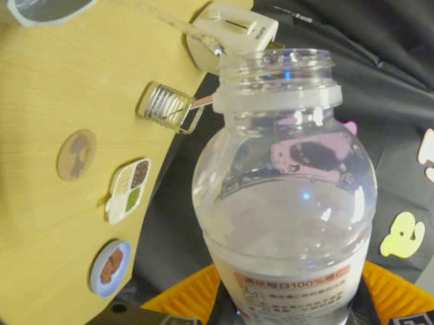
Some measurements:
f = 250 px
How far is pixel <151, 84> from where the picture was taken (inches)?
approx. 18.1 inches

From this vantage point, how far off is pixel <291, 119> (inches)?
approx. 2.8 inches

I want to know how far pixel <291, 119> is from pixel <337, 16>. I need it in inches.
approx. 37.0 inches

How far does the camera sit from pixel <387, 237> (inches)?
approx. 32.2 inches

